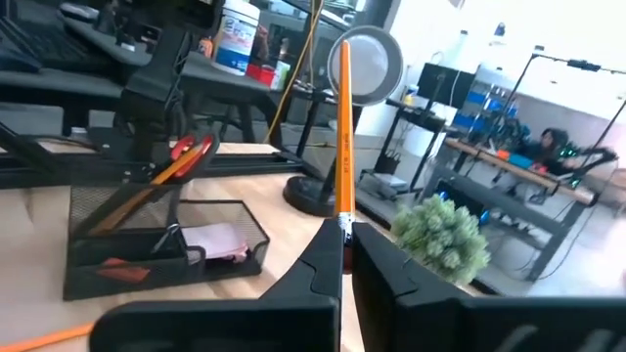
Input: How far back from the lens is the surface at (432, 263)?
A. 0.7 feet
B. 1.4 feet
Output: B. 1.4 feet
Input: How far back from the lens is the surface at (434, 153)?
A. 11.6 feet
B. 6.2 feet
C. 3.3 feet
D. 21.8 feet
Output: A. 11.6 feet
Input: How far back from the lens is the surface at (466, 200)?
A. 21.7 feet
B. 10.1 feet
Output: B. 10.1 feet
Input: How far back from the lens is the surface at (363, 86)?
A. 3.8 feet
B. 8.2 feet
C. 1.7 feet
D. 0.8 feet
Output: C. 1.7 feet
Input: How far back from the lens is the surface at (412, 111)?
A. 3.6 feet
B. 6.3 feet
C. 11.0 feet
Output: C. 11.0 feet
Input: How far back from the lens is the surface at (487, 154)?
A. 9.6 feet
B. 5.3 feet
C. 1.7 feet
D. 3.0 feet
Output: A. 9.6 feet
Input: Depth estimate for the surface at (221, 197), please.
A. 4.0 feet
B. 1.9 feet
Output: B. 1.9 feet
